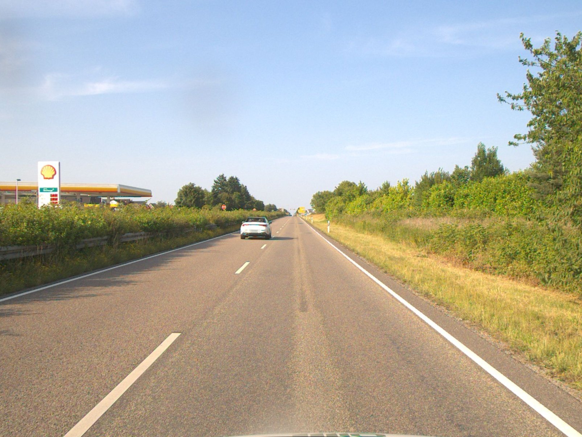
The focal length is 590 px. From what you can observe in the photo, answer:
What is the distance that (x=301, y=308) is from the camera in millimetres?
9873

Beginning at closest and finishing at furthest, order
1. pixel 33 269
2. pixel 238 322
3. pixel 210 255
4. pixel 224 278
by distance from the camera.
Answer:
pixel 238 322
pixel 33 269
pixel 224 278
pixel 210 255

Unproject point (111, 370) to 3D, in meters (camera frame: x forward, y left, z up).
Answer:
(5.90, 1.78, -1.44)

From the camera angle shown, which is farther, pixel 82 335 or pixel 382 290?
pixel 382 290

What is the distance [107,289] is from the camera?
479 inches

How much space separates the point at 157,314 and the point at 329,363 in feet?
12.6

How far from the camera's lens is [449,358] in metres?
6.41

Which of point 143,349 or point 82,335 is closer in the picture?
point 143,349

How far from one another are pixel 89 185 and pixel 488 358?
7960cm

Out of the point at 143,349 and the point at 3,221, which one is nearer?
the point at 143,349

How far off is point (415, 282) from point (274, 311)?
5.16 metres

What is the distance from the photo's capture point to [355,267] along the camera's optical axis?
18.1 meters

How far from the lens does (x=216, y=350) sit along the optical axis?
6773mm

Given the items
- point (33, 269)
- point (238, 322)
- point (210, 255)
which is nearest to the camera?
point (238, 322)

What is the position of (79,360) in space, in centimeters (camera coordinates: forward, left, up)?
(630, 224, -143)

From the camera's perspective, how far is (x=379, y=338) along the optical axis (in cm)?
753

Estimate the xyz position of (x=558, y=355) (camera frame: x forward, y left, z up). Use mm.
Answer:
(6550, -3015, -1476)

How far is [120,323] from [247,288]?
14.4 feet

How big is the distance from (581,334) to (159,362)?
226 inches

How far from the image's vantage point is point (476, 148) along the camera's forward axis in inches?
2368

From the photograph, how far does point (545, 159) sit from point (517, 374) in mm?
6915

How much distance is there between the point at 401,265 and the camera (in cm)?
1834

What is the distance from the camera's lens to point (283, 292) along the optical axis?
12.0 metres
